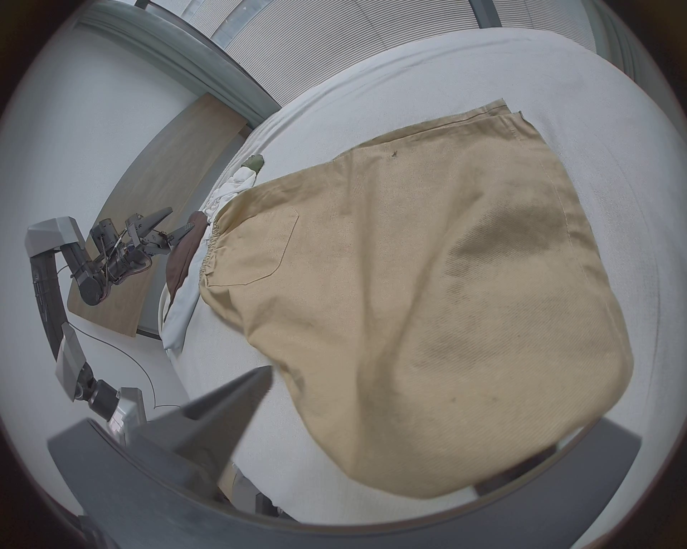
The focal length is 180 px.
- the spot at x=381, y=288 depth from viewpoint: 0.128 metres.
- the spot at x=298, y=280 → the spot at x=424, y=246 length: 0.111 metres.
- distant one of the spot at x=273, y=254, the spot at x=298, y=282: The spot at x=273, y=254.
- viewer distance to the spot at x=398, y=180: 0.157 metres.
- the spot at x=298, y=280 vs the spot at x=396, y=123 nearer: The spot at x=298, y=280.
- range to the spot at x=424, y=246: 0.124 metres.
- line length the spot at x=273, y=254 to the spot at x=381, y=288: 0.138 metres.
